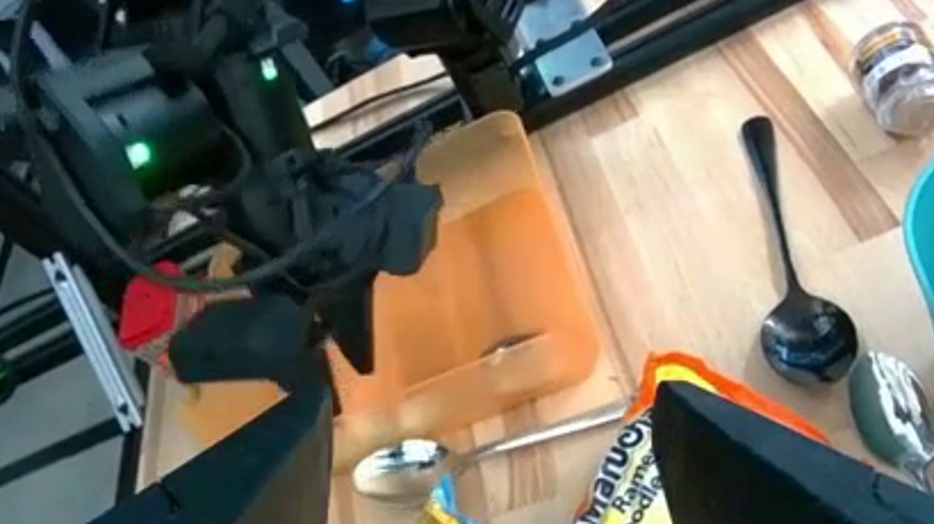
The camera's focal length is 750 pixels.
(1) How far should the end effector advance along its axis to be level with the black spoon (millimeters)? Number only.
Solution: 245
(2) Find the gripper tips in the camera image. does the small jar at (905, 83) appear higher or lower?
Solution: higher
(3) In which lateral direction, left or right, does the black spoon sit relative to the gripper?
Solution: right
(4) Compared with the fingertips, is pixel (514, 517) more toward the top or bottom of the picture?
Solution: bottom
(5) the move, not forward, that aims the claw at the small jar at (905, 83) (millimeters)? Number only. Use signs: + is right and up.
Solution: (+244, +24)
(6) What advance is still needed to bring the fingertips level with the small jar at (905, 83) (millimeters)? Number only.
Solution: 322
